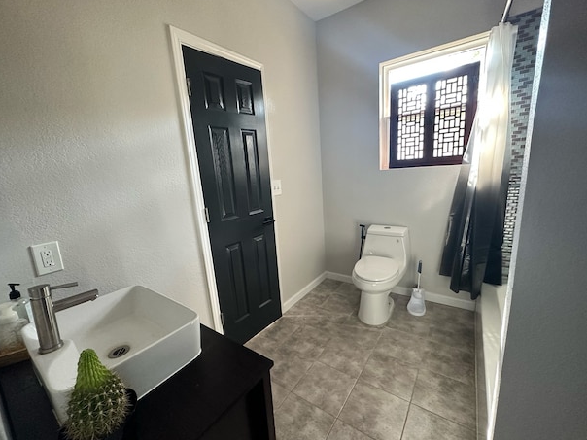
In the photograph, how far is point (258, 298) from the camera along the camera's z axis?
6.53 ft

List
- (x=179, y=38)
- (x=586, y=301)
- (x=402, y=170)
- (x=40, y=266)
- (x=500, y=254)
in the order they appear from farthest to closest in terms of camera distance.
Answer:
(x=402, y=170)
(x=500, y=254)
(x=179, y=38)
(x=40, y=266)
(x=586, y=301)

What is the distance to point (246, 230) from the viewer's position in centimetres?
185

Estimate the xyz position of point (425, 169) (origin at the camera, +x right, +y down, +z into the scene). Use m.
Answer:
(1.11, -0.43, 2.12)

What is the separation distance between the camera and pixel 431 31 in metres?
1.93

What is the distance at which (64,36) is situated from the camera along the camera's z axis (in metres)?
1.00

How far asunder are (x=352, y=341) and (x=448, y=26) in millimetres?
2446

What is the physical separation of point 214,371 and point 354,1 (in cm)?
278

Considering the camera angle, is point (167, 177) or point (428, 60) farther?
point (428, 60)

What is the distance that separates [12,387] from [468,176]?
8.47ft

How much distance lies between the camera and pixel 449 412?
4.25 ft

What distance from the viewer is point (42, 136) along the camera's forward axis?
0.97 m

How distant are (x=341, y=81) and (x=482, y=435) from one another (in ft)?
8.59

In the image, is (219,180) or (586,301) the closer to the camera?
(586,301)

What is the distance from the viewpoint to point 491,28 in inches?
68.5

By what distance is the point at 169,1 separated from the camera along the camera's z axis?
132 centimetres

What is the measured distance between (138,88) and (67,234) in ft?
2.51

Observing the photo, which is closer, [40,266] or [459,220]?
[40,266]

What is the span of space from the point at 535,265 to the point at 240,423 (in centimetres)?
95

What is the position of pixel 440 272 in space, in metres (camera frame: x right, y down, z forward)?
(1.25, 0.45, 2.13)

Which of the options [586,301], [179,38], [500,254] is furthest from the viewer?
[500,254]

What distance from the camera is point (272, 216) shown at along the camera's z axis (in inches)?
81.2

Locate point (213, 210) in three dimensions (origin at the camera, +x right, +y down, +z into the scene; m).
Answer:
(-0.53, -0.06, 1.62)
